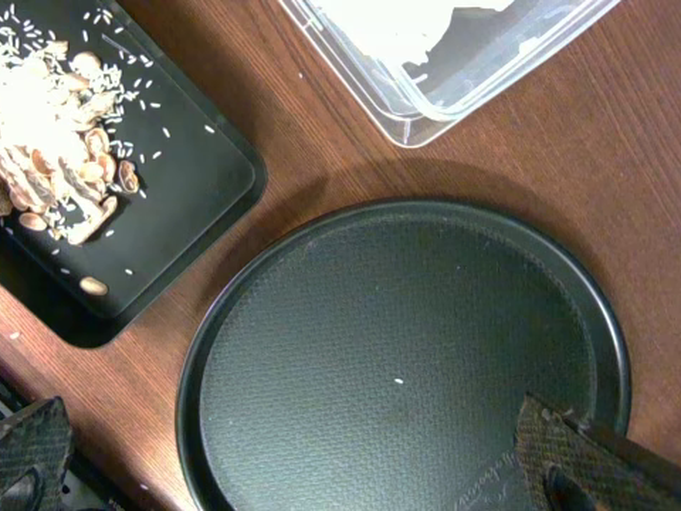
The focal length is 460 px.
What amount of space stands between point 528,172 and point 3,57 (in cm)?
38.5

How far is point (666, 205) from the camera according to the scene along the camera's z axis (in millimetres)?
384

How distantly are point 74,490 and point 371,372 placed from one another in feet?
0.822

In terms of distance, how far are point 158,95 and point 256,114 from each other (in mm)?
69

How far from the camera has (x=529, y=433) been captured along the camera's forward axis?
0.310 ft

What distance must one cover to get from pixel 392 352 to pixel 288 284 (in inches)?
4.01

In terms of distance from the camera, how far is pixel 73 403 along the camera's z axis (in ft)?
1.151

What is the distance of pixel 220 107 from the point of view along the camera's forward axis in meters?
0.322

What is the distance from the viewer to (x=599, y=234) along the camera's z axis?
1.253 feet

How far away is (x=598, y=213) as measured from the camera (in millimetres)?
378

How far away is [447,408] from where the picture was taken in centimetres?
39.5

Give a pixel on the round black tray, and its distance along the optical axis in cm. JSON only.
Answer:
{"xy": [395, 354], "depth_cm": 37.8}

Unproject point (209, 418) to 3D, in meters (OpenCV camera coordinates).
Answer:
(-0.108, 0.133, 0.368)

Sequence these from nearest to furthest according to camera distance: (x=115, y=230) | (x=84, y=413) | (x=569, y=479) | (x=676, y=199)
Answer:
1. (x=569, y=479)
2. (x=115, y=230)
3. (x=84, y=413)
4. (x=676, y=199)

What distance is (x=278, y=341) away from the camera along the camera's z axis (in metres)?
0.363

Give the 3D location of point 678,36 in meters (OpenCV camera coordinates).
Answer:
(0.246, -0.160, 0.358)

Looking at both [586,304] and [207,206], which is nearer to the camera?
[207,206]

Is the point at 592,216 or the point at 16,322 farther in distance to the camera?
the point at 592,216
